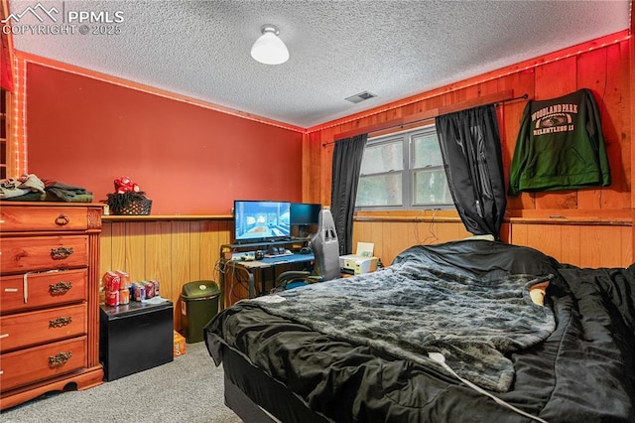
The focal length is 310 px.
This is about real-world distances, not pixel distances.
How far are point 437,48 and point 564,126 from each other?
1.11 meters

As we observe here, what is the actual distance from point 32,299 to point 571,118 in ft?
12.7

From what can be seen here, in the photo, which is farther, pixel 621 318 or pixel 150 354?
pixel 150 354

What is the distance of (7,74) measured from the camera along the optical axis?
216 cm

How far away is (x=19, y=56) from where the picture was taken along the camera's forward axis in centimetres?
235

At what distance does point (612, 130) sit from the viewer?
2.21 m

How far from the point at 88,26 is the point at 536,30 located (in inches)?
119

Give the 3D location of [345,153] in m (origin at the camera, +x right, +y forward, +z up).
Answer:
(0.35, 3.89, 0.72)

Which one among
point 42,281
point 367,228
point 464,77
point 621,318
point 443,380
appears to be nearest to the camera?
point 443,380

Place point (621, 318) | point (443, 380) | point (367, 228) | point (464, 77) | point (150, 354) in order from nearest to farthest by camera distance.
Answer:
point (443, 380), point (621, 318), point (150, 354), point (464, 77), point (367, 228)

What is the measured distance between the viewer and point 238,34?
217cm

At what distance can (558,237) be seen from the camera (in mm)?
2387

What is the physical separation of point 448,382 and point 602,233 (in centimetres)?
211

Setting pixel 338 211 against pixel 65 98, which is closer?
pixel 65 98

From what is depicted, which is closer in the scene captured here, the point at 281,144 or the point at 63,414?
the point at 63,414

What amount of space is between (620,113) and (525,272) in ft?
4.32

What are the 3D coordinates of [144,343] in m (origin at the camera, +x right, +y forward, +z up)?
(-1.31, 2.37, -1.00)

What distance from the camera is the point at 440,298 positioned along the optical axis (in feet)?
6.12

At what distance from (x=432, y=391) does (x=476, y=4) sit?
6.97 ft

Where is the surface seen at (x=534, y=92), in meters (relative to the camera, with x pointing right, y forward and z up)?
(1.77, 2.55, 0.97)

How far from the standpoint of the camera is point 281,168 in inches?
164

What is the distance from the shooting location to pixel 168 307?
2.51 meters

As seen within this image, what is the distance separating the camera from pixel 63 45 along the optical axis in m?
2.28
